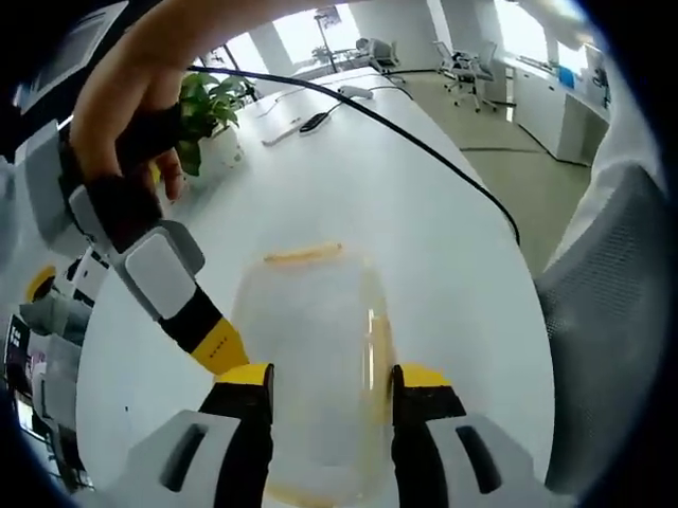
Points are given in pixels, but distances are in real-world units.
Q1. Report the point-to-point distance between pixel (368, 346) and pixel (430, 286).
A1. 3.2 inches

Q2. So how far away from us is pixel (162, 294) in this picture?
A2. Roughly 2.5 inches from the viewpoint.

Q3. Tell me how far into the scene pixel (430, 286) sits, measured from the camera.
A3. About 7.9 inches from the camera.

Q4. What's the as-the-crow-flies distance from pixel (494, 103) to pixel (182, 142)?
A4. That's roughly 138.5 inches.

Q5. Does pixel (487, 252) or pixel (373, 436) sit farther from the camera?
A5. Pixel (487, 252) is further away.

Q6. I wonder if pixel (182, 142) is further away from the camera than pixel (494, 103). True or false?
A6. false

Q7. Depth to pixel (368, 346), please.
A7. That's 7.4 inches.

